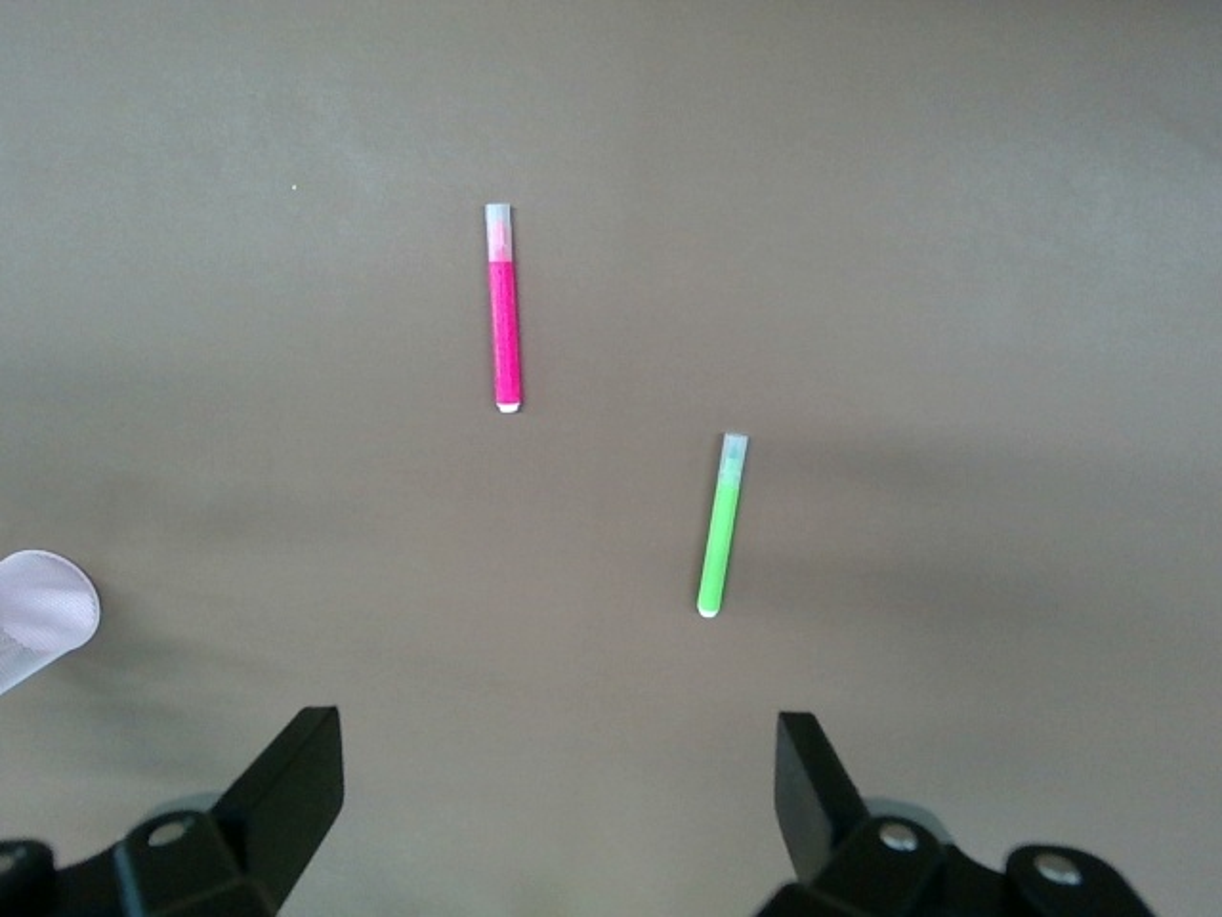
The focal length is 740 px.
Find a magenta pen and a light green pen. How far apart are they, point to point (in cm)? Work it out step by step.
Magenta pen: pixel (505, 306), depth ≈ 47.9 cm
Light green pen: pixel (720, 524), depth ≈ 51.0 cm
Offset across the image ≈ 20.3 cm
Depth offset = 51.0 - 47.9 = 3.1 cm
Total distance = √(offset across the image² + depth offset²) = √(20.3² + 3.1²) = 20.5 cm
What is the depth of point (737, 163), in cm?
46.0
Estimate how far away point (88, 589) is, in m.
0.540
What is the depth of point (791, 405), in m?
0.496
